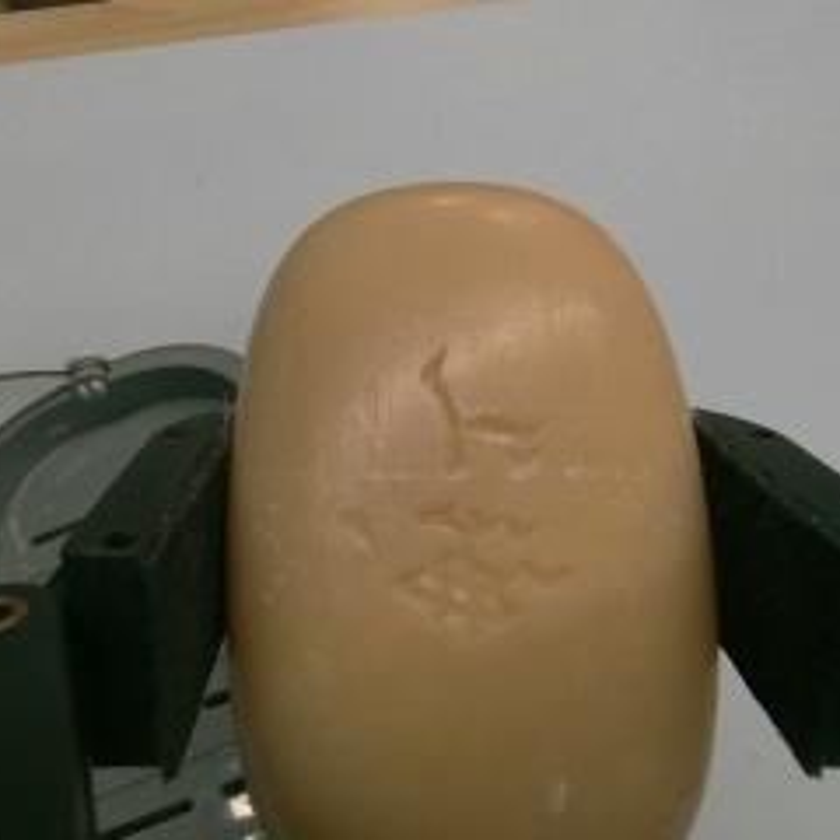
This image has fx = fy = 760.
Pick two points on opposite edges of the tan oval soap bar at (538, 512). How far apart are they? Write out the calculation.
Actual size ≈ 5.3 cm
Opposite edges: (232, 512), (705, 512)
Size in pixels = 705 - 232 = 473 px
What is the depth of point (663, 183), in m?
0.297
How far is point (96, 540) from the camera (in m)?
0.069
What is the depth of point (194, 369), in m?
0.171
